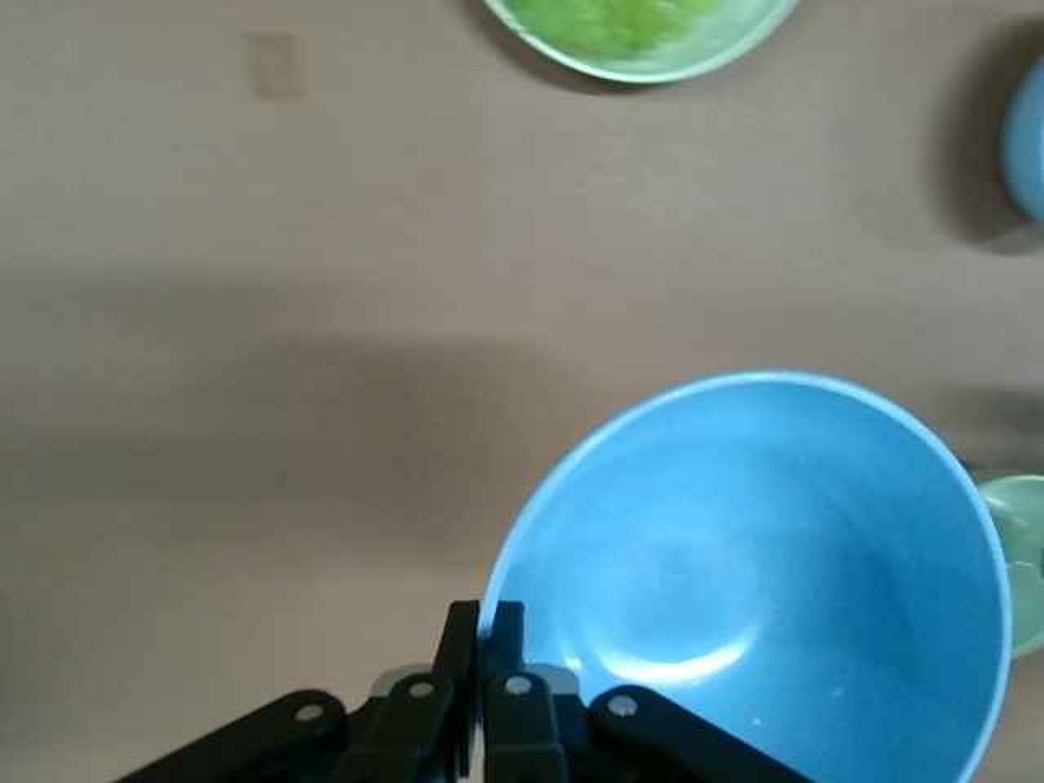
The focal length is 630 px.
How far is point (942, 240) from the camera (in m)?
0.39
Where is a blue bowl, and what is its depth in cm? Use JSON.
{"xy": [762, 550], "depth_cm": 17.8}
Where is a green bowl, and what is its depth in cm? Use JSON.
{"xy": [726, 28], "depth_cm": 32.2}
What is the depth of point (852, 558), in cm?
17.2
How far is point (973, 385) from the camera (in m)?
0.42
